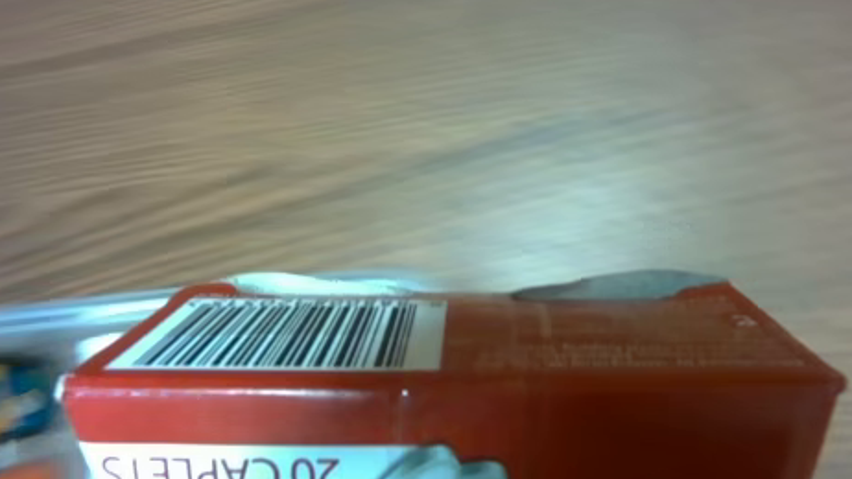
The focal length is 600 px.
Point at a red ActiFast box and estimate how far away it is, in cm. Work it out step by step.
Pixel: (432, 470)
Opposite edges: (90, 464), (816, 457)
Size in pixels = sqrt((816 - 90)^2 + (464 - 457)^2) = 726 px
Physical size: about 6.8 cm
Depth = focal length * physical size / size in pixels = 600 * 6.8 / 726 = 5.6 cm
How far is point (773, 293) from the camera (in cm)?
30.1
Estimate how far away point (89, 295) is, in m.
0.368
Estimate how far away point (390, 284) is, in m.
0.336
